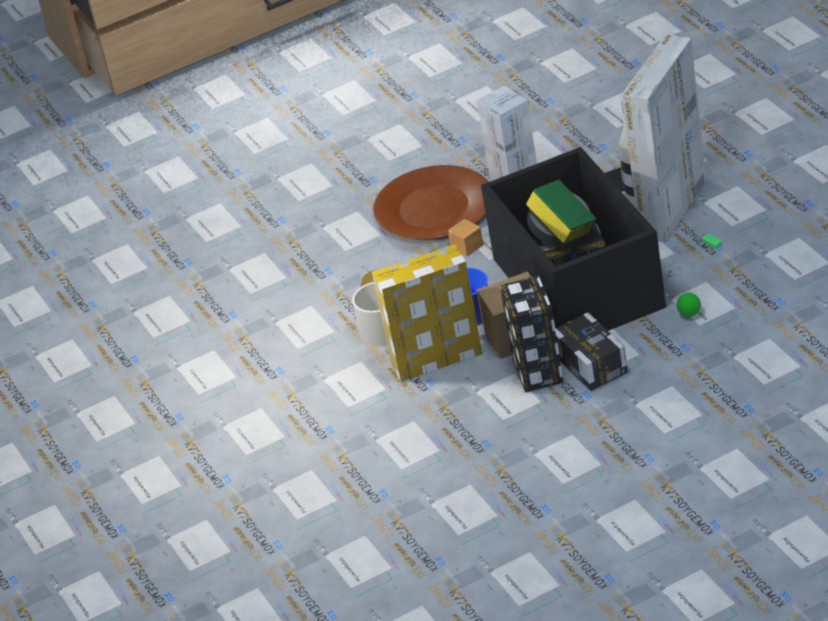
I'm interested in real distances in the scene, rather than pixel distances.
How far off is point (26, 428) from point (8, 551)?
0.31m

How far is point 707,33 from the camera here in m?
5.38

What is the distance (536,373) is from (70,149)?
50.40 inches

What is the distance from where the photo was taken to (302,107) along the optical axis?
5400 millimetres

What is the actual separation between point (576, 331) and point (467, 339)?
195 mm

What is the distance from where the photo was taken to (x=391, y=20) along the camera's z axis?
5598mm

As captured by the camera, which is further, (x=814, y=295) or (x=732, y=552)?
(x=814, y=295)

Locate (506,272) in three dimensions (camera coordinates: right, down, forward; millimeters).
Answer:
(167, -68, 4874)

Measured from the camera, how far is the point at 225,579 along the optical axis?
4.38 metres

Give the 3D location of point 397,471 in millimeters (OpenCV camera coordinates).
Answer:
(-28, 270, 4519)

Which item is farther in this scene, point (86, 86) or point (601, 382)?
point (86, 86)

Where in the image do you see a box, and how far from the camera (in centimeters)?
(428, 312), 462.9 centimeters

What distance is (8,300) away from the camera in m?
5.05

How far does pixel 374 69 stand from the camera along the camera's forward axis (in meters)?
5.47

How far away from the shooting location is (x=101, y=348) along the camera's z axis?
16.071 ft

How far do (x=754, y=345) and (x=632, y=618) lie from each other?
663 millimetres

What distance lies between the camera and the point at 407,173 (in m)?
5.14
